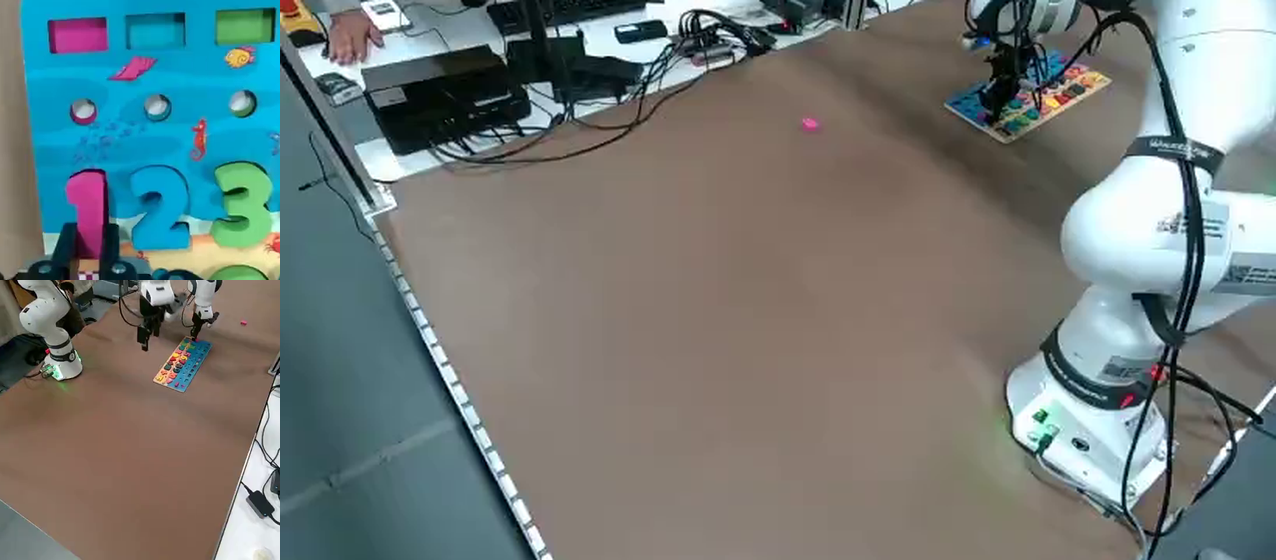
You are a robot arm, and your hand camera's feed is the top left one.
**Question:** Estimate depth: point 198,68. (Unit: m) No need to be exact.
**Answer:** 0.15 metres

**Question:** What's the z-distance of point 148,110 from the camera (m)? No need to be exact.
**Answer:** 0.15 metres

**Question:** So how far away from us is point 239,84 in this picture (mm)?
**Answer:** 150 millimetres

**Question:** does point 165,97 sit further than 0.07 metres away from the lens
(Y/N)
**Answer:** Y

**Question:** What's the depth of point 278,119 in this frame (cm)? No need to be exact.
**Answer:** 15 centimetres

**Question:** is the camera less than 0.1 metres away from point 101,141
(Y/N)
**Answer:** N

